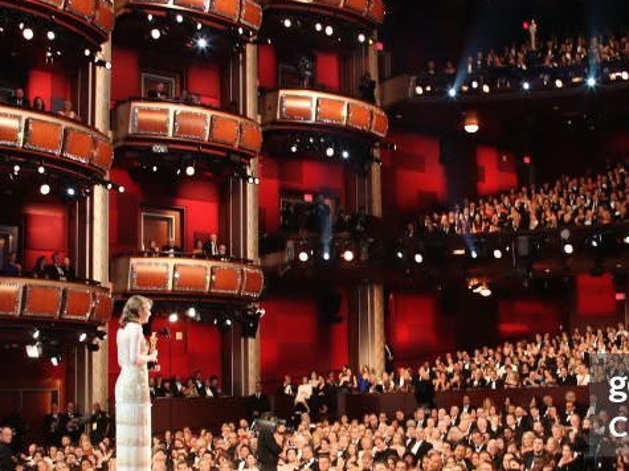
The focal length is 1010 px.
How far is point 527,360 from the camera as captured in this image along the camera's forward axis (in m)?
24.5

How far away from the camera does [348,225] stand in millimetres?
28534

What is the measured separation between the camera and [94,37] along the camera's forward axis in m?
24.3

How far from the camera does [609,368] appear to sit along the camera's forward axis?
1887 centimetres

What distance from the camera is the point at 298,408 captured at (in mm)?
24956

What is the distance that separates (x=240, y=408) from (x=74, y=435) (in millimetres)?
4632

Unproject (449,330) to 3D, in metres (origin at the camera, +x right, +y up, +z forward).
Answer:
(4.39, -3.09, 32.71)

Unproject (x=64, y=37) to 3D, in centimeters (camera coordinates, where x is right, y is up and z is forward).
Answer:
(-548, 439, 2358)

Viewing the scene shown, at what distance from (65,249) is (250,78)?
6784 millimetres

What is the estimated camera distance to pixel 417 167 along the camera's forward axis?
32.5 meters

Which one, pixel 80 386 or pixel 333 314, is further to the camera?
pixel 333 314

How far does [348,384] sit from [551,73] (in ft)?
35.4

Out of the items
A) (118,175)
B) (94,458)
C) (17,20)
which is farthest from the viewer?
(118,175)

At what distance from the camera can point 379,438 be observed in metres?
16.0

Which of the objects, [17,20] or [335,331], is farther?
[335,331]

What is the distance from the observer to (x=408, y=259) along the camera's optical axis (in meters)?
27.9

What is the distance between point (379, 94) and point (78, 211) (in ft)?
33.4

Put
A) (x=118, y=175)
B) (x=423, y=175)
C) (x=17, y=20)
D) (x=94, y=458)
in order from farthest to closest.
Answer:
(x=423, y=175), (x=118, y=175), (x=17, y=20), (x=94, y=458)

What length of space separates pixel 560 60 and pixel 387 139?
5881 mm

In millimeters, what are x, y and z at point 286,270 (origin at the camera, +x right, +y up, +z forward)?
(-719, -946, 27530)

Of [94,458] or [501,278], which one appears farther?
[501,278]

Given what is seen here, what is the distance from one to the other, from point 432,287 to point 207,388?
31.2 ft

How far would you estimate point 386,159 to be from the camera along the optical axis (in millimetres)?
31813
